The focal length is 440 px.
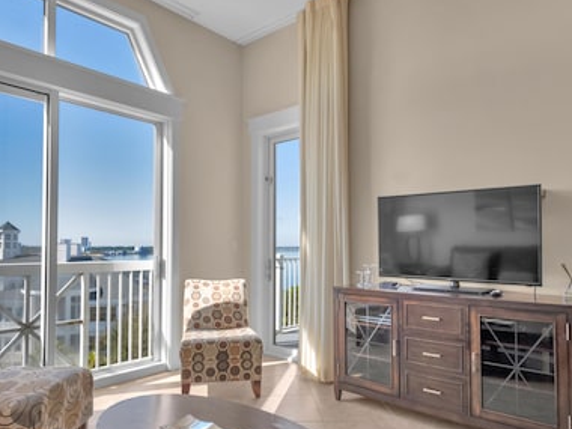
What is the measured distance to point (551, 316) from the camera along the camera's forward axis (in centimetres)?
226

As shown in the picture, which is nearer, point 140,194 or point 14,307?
point 14,307

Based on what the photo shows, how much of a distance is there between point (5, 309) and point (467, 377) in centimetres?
300

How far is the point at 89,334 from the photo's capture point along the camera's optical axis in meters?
3.40

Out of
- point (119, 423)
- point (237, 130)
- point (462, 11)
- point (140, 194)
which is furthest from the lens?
point (237, 130)

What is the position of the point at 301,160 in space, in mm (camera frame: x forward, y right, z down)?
(3877, 127, -462)

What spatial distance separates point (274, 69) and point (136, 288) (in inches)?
95.3

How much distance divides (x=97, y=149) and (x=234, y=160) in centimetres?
139

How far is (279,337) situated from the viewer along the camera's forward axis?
4385mm

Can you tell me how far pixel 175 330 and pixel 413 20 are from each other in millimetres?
3130

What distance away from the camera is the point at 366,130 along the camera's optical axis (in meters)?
3.63

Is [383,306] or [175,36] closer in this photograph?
[383,306]

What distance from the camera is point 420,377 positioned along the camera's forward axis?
2.69 meters

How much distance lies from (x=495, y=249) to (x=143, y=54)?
3.15 metres

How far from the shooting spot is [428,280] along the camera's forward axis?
3.16 metres

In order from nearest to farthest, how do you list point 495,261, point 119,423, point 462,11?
1. point 119,423
2. point 495,261
3. point 462,11

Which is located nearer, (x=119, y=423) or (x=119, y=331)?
(x=119, y=423)

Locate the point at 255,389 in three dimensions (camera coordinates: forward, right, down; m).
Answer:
(3.10, -0.23, 1.26)

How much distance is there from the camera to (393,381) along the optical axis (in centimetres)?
281

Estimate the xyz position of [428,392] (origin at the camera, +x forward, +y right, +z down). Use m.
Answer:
(2.65, 0.85, 1.08)

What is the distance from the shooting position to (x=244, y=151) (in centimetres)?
452

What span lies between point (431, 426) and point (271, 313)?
199 cm

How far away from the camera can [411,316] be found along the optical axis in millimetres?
2750
